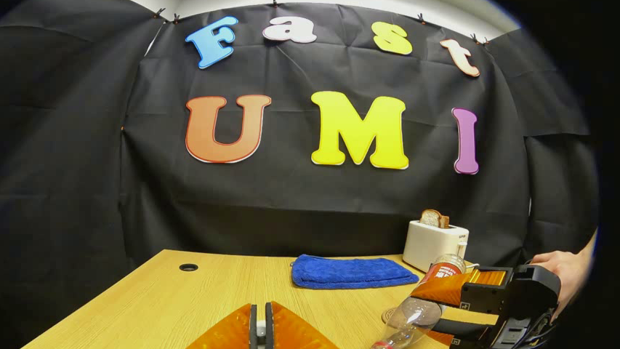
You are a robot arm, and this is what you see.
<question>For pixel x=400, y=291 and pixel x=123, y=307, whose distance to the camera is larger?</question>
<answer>pixel x=400, y=291</answer>
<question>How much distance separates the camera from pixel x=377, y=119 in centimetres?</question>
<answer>73.0 centimetres</answer>
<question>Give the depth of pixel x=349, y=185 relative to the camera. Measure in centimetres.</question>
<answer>69.9 centimetres</answer>
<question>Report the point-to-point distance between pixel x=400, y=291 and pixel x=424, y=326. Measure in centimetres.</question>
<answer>33.4 centimetres</answer>
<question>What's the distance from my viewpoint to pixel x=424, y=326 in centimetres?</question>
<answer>16.1 centimetres</answer>
